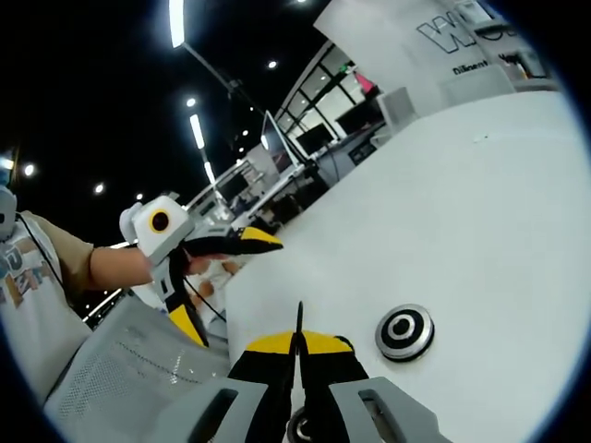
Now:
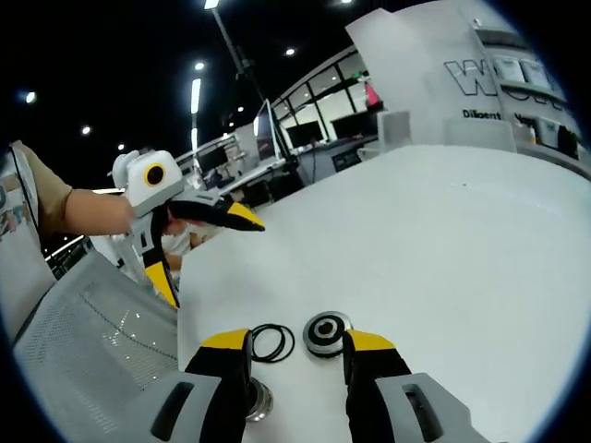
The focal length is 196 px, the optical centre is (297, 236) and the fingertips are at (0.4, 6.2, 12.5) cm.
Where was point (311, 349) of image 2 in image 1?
[387, 354]
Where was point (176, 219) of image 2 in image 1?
[196, 257]
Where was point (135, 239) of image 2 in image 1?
[157, 286]
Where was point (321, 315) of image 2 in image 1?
[394, 311]
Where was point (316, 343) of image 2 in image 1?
[392, 347]
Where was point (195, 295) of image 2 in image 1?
[242, 323]
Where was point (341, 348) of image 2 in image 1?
[423, 347]
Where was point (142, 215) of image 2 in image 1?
[159, 262]
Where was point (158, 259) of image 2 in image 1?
[180, 303]
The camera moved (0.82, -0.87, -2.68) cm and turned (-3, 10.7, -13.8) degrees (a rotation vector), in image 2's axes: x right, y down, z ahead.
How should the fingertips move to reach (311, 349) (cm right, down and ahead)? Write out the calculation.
Same point in image 1: (387, 354)
Lens distortion: too large to triangulate
Estimated depth ≈ 13.9 cm
Right of the camera ≈ 1.1 cm
Down from the camera ≈ 9.1 cm
Offset = (right, down, depth) - fingertips = (1.1, 9.1, 13.9) - (0.4, 6.2, 12.5) = (0.7, 2.9, 1.4) cm
Between the fingers? no
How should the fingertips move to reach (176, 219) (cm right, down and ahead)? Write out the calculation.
Same point in image 1: (196, 257)
Lens distortion: too large to triangulate
Estimated depth ≈ 24.6 cm
Right of the camera ≈ -17.5 cm
Down from the camera ≈ -2.5 cm
Offset = (right, down, depth) - fingertips = (-17.5, -2.5, 24.6) - (0.4, 6.2, 12.5) = (-17.9, -8.7, 12.1) cm
Between the fingers? no
